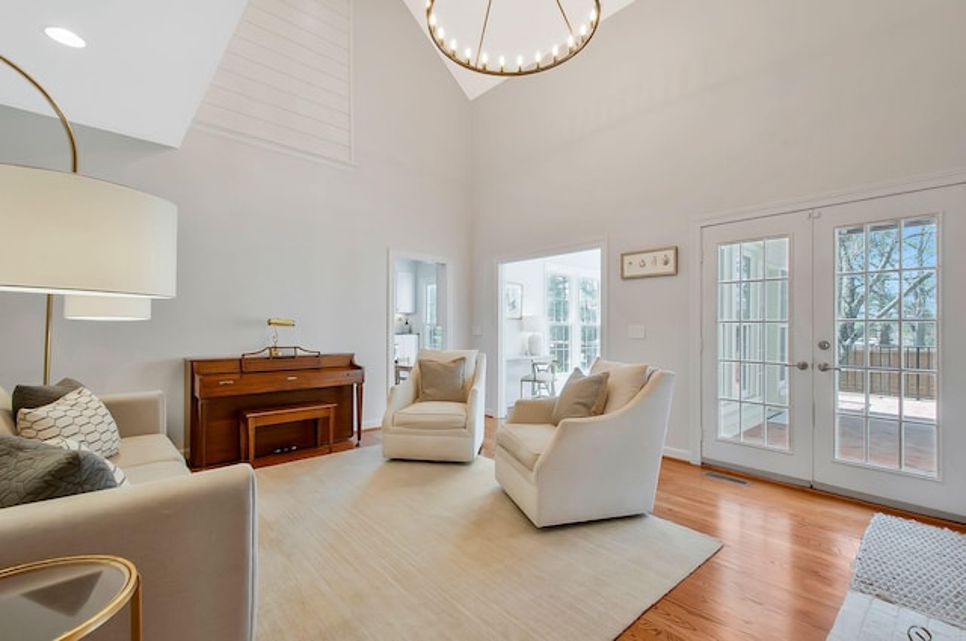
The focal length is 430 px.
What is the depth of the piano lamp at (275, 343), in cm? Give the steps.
Edge pixels: (280, 318), (280, 356)
True size ≈ 35.7 cm
Apparent size = 356 − 318 = 38 px
Distance from the camera = focal length × true size ÷ apparent size = 430 × 35.7 ÷ 38 = 404.0 cm
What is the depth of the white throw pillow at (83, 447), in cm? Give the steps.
Edge pixels: (52, 438), (130, 484)
True size ≈ 29.4 cm
Apparent size = √((130 − 52)² + (484 − 438)²) = 91 px
Distance from the camera = focal length × true size ÷ apparent size = 430 × 29.4 ÷ 91 = 138.9 cm
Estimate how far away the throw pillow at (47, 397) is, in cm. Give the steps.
Edge pixels: (11, 409), (82, 384)
True size ≈ 35.9 cm
Apparent size = √((82 − 11)² + (409 − 384)²) = 75 px
Distance from the camera = focal length × true size ÷ apparent size = 430 × 35.9 ÷ 75 = 205.8 cm
